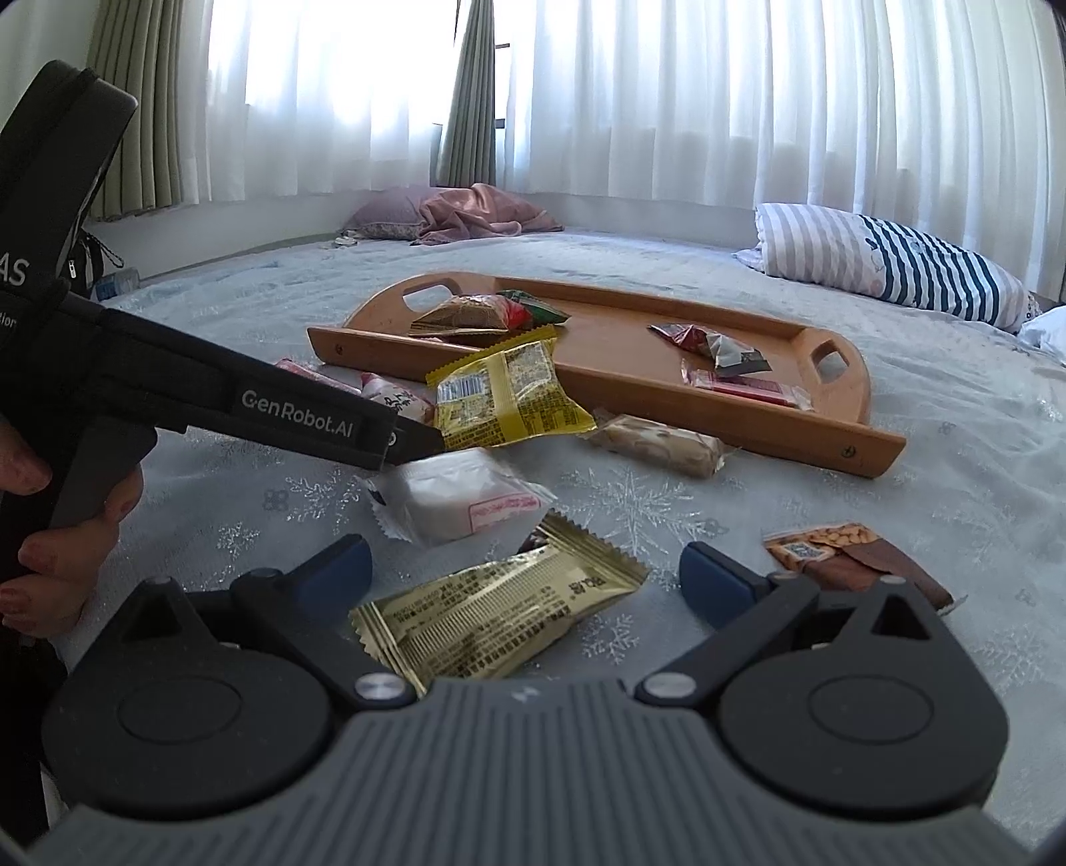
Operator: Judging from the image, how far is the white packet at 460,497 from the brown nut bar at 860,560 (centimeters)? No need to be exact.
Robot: 14
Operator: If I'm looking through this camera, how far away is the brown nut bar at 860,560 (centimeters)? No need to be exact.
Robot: 14
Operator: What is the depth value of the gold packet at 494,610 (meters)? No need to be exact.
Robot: 0.12
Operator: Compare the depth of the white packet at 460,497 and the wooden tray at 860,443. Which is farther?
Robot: wooden tray
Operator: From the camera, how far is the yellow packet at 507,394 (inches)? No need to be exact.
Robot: 9
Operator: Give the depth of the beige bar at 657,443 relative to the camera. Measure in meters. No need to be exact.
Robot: 0.22
